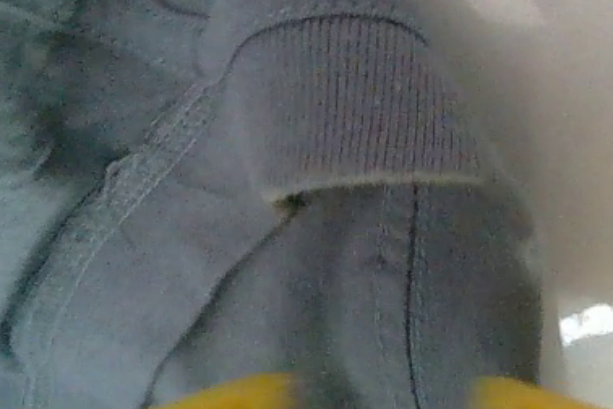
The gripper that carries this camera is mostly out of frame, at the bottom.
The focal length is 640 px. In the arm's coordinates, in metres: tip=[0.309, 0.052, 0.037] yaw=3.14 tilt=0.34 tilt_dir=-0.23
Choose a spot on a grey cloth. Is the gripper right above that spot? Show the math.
Grey cloth: pixel (172, 159)
Going straight down, the gripper lands at: (423, 319)
Offset right in the image ≈ -0.051 m
Offset up in the image ≈ 0.023 m
Image right, in the arm's axes = (cos(yaw), sin(yaw)) = (cos(3.14), sin(3.14)) = (-1.000, 0.002)
Image up, in the arm's axes = (-sin(yaw), cos(yaw)) = (-0.002, -1.000)
Move = offset right × image right + offset up × image up = -0.051 × (-1.000, 0.002) + 0.023 × (-0.002, -1.000) = (0.051, -0.023) m
Goal = tip + move = (0.309, 0.052) + (0.051, -0.023) = (0.360, 0.029) m
Distance to move = √(0.051² + (-0.023)²) = 0.056 m
Lined up (within 0.02 m)? 0.056 ≥ 0.02, so no
